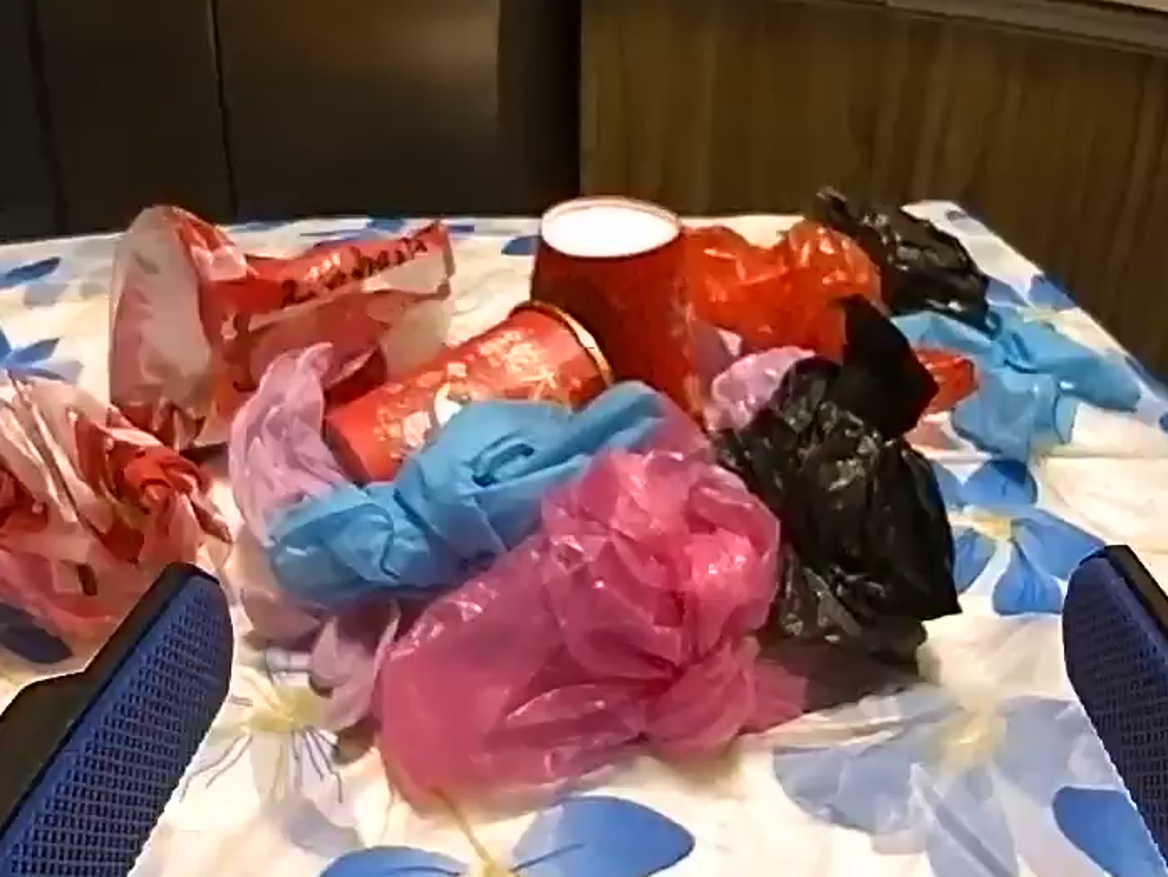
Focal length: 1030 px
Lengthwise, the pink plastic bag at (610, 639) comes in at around 10 centimeters.
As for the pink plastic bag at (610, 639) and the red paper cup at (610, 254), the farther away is the red paper cup.
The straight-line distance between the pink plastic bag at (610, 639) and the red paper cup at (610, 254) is 15 centimeters.
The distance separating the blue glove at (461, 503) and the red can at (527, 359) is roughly 7 centimeters.
